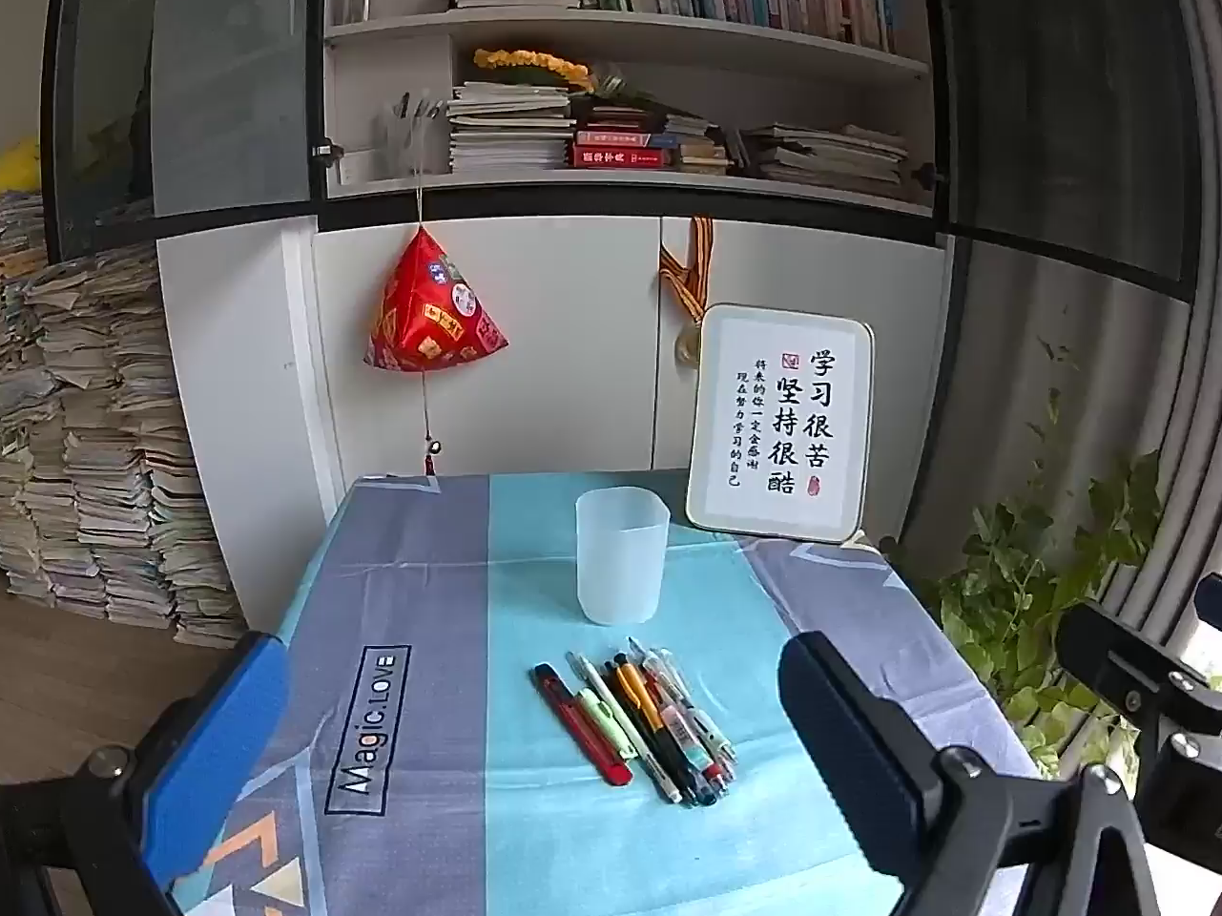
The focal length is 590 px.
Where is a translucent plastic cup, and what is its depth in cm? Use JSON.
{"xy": [605, 589], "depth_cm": 46.1}
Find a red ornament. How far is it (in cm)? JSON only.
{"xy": [430, 322], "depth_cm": 71.3}
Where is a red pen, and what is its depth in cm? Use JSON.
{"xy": [547, 679], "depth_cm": 41.1}
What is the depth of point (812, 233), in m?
0.789
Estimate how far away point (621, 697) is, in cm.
39.5
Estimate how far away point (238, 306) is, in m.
0.769
